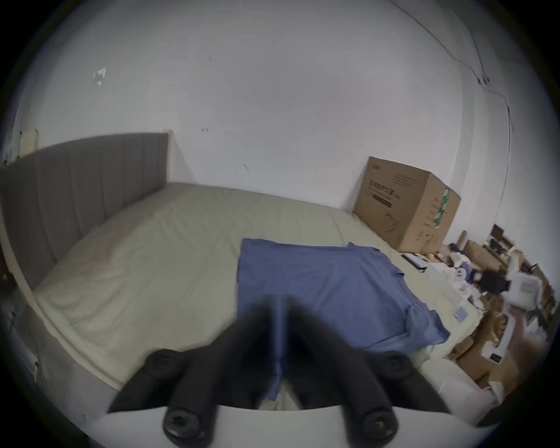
- Is the point at x=339, y=132 farther from the camera than the point at x=206, y=236, or is it the other way around?
- The point at x=339, y=132
- Estimate the true distance between the point at x=416, y=207 and the point at x=195, y=104.
- About 1551 mm
- Check whether the distance from the camera to the point at x=416, y=207 exceeds 300 mm. True or false?
- True
- how far is the point at x=206, y=236 from the point at x=181, y=125 in real life
- About 963 mm
